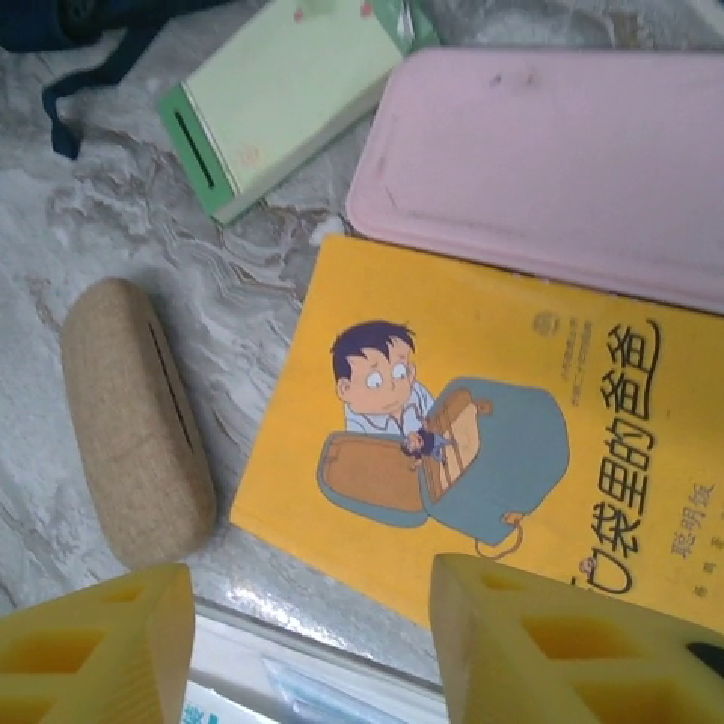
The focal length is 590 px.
**The gripper tips — how far from the orange book in millimetres?**
About 152 mm

**which way to nudge the arm for the brown cork pouch, left or right**
Left

**How far is the brown cork pouch in front of your fingers, counting only the direction they point in millimetres?**
About 175 mm

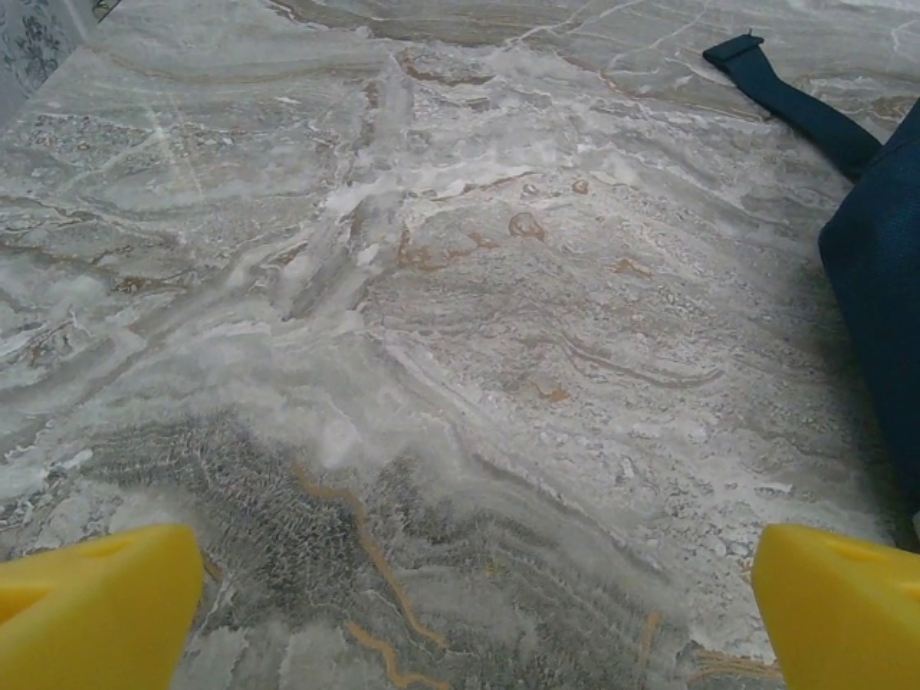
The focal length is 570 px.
**The gripper tips — how far from the loose strap near (799, 101) in millimetres?**
About 280 mm

